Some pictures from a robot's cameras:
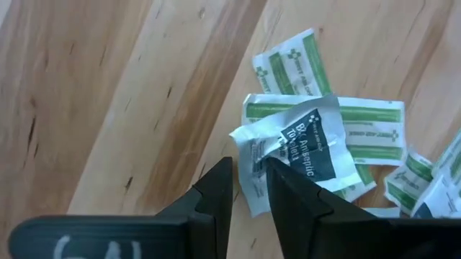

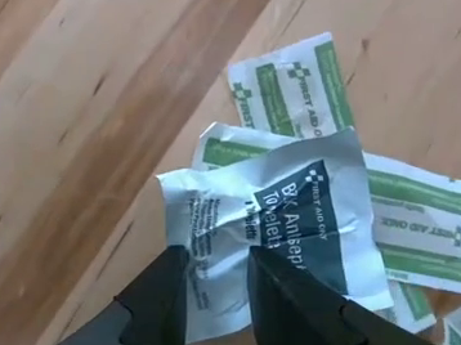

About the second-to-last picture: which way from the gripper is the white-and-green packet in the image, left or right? right
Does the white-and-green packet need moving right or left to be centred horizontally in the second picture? left
